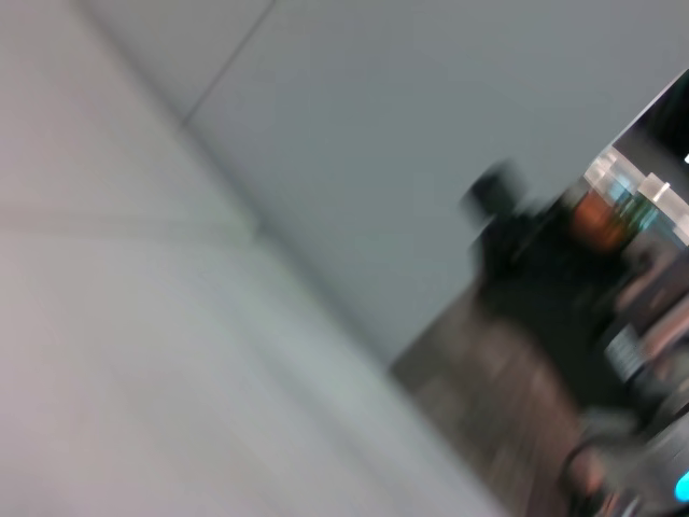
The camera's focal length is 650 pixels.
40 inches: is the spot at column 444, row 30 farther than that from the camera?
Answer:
no
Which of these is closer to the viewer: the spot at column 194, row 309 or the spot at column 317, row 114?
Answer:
the spot at column 194, row 309
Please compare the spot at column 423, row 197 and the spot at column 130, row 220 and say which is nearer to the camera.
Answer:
the spot at column 130, row 220
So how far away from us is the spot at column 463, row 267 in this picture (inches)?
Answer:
26.3 inches
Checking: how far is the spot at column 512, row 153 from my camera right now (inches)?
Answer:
25.4 inches
